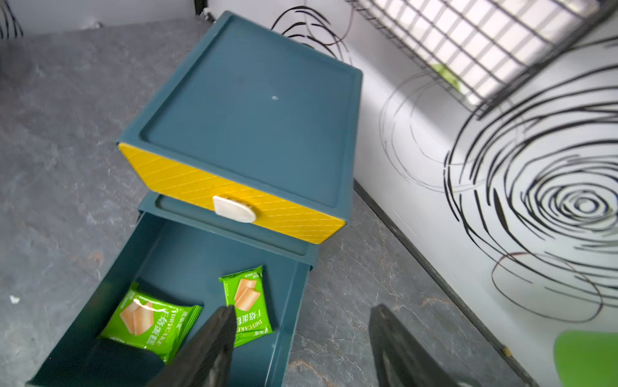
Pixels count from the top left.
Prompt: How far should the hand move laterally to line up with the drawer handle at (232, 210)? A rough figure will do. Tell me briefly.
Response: 6 centimetres left or so.

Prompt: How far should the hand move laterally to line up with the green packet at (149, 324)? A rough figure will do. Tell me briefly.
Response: 17 centimetres left or so.

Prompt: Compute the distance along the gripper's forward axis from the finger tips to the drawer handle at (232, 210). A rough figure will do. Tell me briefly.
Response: Around 10 centimetres to go.

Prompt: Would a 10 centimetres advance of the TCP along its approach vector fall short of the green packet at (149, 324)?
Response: Nope.

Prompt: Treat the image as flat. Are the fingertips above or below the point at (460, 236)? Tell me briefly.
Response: In the image, the fingertips are below the point at (460, 236).

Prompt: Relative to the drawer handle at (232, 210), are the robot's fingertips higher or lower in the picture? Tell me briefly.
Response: In the picture, the robot's fingertips appear lower than the drawer handle at (232, 210).

